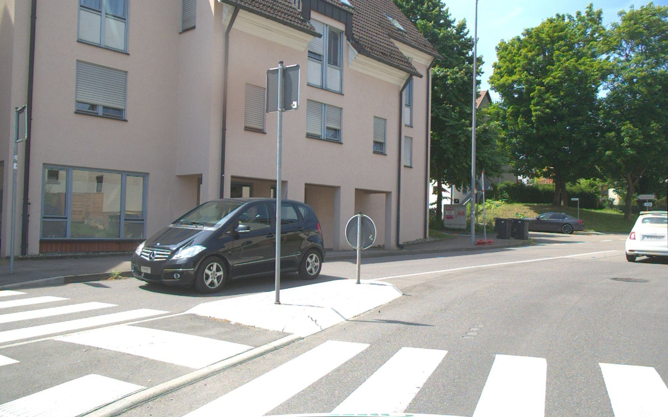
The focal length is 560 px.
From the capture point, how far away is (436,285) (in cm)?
1085

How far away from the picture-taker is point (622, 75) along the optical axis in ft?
142

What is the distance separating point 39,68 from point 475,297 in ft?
39.5

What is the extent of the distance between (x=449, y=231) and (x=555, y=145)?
54.5 ft

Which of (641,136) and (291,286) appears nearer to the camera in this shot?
(291,286)

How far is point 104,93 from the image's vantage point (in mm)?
15655

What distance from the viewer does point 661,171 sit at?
47042mm

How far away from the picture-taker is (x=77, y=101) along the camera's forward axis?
1511 centimetres

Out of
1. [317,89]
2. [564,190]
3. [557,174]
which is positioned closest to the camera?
[317,89]

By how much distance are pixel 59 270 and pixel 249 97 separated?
792cm

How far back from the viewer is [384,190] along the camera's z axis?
22239mm

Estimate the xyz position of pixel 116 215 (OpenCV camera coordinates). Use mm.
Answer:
(-6354, 295, 16030)

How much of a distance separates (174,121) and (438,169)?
24.4m

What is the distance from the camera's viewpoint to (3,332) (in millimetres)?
6328

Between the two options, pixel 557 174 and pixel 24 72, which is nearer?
pixel 24 72

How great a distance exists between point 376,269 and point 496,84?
37241mm

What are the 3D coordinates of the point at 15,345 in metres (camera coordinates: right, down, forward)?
(-3.22, 1.34, 5.60)

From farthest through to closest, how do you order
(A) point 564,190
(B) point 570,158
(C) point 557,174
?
(A) point 564,190, (C) point 557,174, (B) point 570,158

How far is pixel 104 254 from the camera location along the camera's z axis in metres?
15.5

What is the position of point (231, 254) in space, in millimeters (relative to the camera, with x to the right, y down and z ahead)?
(-1857, 815, 9692)

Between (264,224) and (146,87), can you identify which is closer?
(264,224)

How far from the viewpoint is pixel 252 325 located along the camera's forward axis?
6.95 m

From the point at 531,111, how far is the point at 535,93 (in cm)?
242
